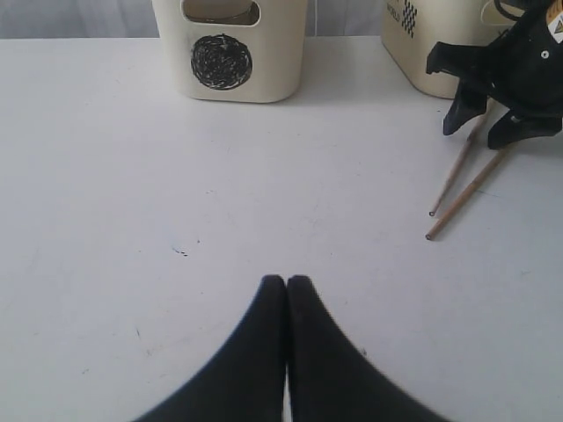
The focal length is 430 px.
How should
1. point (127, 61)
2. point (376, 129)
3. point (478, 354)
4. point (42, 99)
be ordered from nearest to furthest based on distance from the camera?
point (478, 354) → point (376, 129) → point (42, 99) → point (127, 61)

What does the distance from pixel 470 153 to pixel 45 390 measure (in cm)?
40.2

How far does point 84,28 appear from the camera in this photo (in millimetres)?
726

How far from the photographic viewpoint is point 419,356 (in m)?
0.266

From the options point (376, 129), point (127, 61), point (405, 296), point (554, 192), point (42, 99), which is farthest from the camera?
point (127, 61)

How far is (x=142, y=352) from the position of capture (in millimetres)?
266

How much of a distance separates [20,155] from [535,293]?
45.9 centimetres

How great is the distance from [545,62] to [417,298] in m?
0.205

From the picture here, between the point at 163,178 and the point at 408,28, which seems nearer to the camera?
the point at 163,178

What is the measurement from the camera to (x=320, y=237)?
1.120 ft

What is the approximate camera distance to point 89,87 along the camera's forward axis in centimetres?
53.7

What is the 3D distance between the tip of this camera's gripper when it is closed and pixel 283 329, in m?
0.030

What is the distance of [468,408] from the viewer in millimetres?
243

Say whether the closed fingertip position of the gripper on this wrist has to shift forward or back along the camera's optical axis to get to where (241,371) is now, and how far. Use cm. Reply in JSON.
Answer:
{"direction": "back", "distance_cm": 4.7}

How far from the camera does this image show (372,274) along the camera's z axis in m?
0.313

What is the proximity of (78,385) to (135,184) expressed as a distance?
0.184 meters

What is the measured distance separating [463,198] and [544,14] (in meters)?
0.153

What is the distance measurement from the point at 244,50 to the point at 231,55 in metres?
0.016

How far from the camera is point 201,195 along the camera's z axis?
379 millimetres

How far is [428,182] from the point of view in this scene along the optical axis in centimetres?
39.9

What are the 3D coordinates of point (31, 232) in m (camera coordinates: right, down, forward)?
(-0.195, 0.032, 0.343)

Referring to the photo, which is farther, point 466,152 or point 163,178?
point 466,152

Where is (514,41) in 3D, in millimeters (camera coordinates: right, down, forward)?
(191, -122, 358)

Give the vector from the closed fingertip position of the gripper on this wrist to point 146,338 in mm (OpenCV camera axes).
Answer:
(-85, 60, 153)

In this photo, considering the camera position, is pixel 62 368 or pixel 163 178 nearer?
pixel 62 368

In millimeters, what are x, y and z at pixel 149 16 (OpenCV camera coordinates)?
(-214, -288, 718)

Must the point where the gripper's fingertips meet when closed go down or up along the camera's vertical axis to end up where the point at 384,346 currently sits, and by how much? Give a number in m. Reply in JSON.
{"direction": "down", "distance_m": 0.065}
